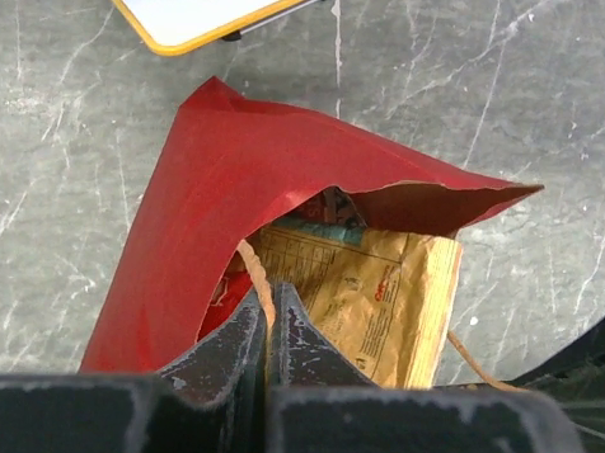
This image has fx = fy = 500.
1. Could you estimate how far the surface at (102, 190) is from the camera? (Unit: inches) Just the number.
18.4
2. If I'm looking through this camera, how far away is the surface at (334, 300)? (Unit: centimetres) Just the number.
31.7
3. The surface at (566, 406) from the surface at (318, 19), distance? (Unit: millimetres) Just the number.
454
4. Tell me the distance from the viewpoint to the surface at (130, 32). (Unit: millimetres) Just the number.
480
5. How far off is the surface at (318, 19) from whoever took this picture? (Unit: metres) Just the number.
0.539
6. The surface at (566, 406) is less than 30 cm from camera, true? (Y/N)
Y.
